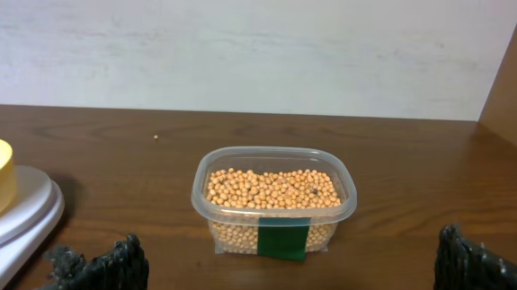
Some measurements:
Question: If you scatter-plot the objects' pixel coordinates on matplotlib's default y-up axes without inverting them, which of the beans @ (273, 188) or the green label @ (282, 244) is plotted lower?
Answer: The beans.

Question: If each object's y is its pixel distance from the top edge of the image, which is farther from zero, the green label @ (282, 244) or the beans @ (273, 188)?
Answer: The green label.

